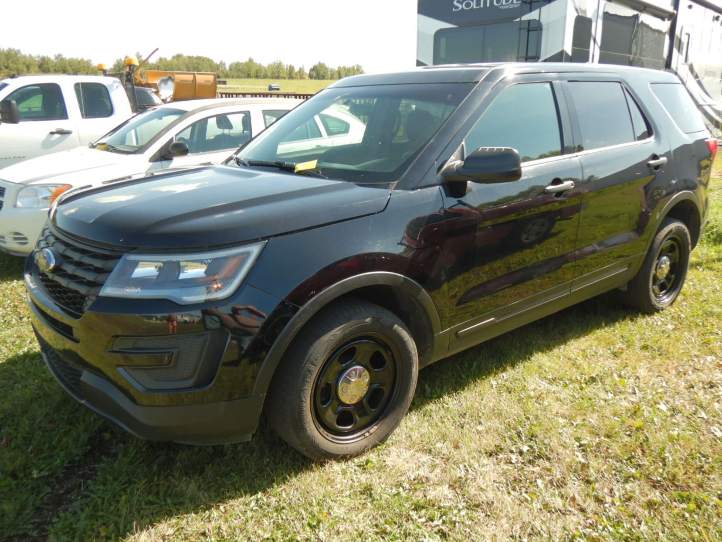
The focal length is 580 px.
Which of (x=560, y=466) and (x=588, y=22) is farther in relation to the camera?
(x=588, y=22)

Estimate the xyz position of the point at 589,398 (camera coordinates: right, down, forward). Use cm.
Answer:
(138, 77, 346)

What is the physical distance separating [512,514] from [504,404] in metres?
0.91

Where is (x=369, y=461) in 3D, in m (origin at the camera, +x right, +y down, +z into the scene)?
(0.04, 0.96, 2.88)

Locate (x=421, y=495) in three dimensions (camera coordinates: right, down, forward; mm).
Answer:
(280, 1040, 2647)

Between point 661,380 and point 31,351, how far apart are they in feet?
14.0

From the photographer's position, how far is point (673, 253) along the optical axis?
187 inches

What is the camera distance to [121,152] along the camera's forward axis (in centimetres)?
634

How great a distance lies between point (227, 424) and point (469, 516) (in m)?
1.14

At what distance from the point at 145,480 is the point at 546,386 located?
237 cm

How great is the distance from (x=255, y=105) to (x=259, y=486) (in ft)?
17.1

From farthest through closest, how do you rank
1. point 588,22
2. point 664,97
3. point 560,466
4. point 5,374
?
1. point 588,22
2. point 664,97
3. point 5,374
4. point 560,466

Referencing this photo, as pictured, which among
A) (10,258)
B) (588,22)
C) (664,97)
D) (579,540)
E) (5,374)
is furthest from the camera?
(588,22)

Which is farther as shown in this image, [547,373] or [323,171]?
[547,373]

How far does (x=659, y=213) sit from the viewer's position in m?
4.23

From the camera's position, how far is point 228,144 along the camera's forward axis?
666 cm

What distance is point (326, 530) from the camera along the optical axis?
8.03 feet

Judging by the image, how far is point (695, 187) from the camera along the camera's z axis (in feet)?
15.0

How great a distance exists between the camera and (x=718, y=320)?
14.9 feet

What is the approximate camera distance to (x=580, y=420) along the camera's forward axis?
3.23m

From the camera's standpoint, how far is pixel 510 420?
3.22m

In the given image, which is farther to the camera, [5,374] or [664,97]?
[664,97]

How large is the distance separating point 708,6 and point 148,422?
11870mm
